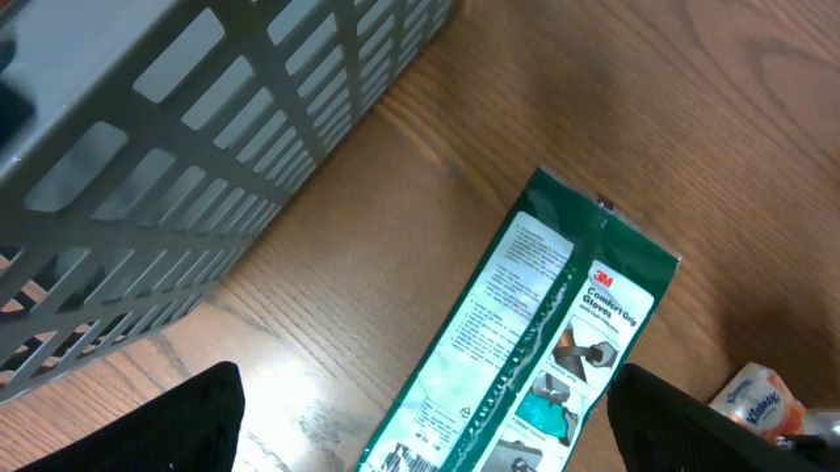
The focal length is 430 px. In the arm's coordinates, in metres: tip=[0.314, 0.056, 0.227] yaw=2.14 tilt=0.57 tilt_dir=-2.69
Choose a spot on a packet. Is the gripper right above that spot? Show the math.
Packet: at (558, 300)
Spot straight below the gripper: (396, 314)
Offset right in the picture: about 0.124 m
Offset up in the picture: about 0.012 m
Picture right, in the arm's axes = (cos(yaw), sin(yaw)) = (cos(2.14), sin(2.14)) = (-0.539, 0.842)
Picture up, in the arm's axes = (-sin(yaw), cos(yaw)) = (-0.842, -0.539)
Move = offset right * picture right + offset up * picture up = 0.124 * (-0.539, 0.842) + 0.012 * (-0.842, -0.539) = (-0.077, 0.098) m
Goal = tip + move = (0.314, 0.056) + (-0.077, 0.098) = (0.237, 0.154) m
Length of the move = sqrt((-0.077)^2 + 0.098^2) = 0.125 m
Lined up (within 0.02 m)? 0.125 >= 0.02, so no
